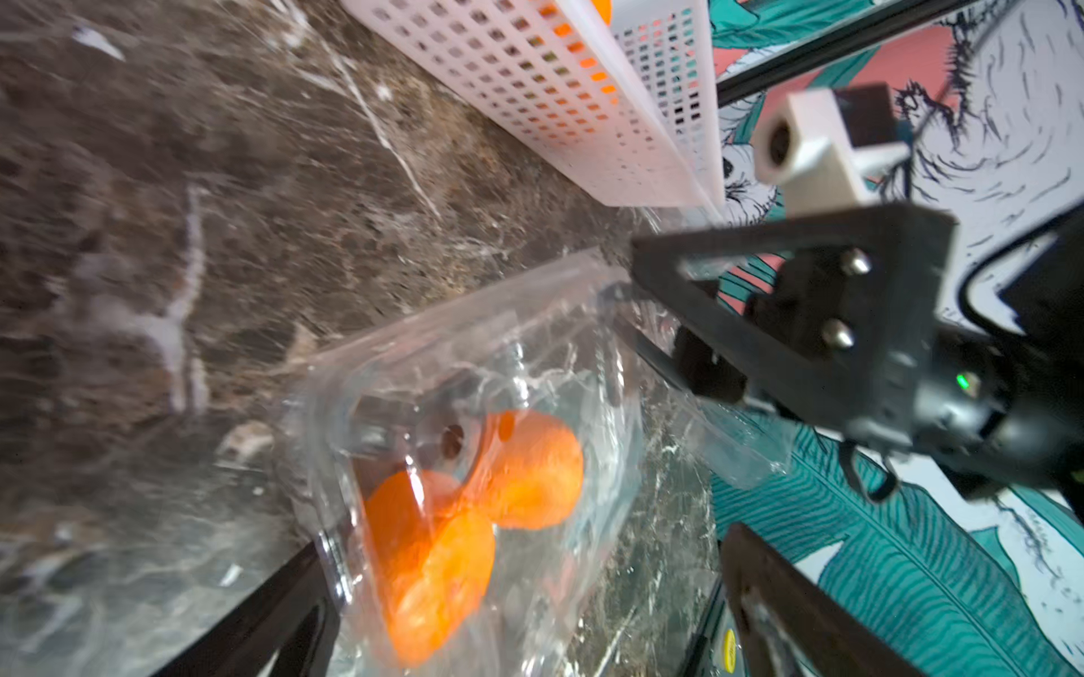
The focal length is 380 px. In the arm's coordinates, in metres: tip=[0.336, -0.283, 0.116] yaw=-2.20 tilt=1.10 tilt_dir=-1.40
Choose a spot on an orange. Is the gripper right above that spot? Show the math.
Orange: pixel (415, 581)
Going straight down, the gripper lands at: (335, 499)
Error right in the picture ≈ 0.005 m
Error up in the picture ≈ -0.020 m
Picture right, in the arm's axes = (cos(yaw), sin(yaw)) = (cos(-2.20), sin(-2.20)) = (-0.589, -0.808)
Picture up, in the arm's axes = (-sin(yaw), cos(yaw)) = (0.808, -0.589)
Move = error right * picture right + error up * picture up = 0.005 * (-0.589, -0.808) + (-0.020) * (0.808, -0.589) = (-0.019, 0.008) m
Target = tip + move = (0.336, -0.283) + (-0.019, 0.008) = (0.317, -0.275) m
Distance to move = sqrt((-0.019)^2 + 0.008^2) = 0.021 m
Lined up (within 0.02 m)? 0.021 >= 0.02, so no
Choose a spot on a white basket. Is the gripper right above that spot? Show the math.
White basket: pixel (600, 95)
Going straight down, the gripper lands at: (335, 499)
Error right in the picture ≈ 0.069 m
Error up in the picture ≈ 0.180 m
Picture right, in the arm's axes = (cos(yaw), sin(yaw)) = (cos(-2.20), sin(-2.20)) = (-0.589, -0.808)
Picture up, in the arm's axes = (-sin(yaw), cos(yaw)) = (0.808, -0.589)
Move = error right * picture right + error up * picture up = 0.069 * (-0.589, -0.808) + 0.180 * (0.808, -0.589) = (0.105, -0.162) m
Target = tip + move = (0.336, -0.283) + (0.105, -0.162) = (0.441, -0.445) m
Distance to move = sqrt(0.105^2 + (-0.162)^2) = 0.193 m
Lined up (within 0.02 m)? 0.193 >= 0.02, so no
